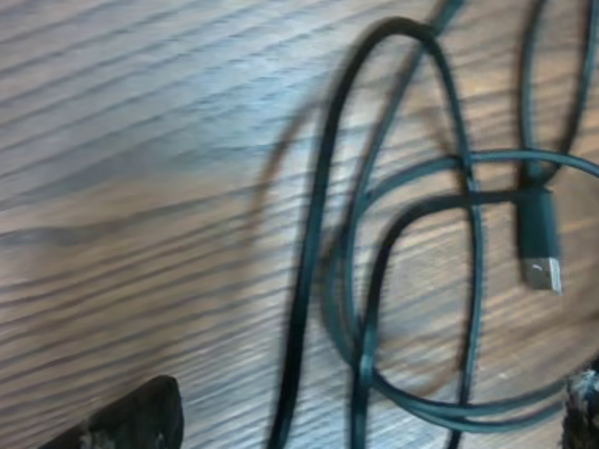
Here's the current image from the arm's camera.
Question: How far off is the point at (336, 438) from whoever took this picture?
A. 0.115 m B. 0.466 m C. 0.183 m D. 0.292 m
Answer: C. 0.183 m

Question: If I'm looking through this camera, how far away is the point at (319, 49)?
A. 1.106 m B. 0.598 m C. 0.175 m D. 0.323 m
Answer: C. 0.175 m

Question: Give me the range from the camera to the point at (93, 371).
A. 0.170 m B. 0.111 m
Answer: A. 0.170 m

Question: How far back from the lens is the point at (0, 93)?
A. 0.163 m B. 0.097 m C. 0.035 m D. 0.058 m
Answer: A. 0.163 m

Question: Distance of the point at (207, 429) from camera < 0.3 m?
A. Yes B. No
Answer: A. Yes

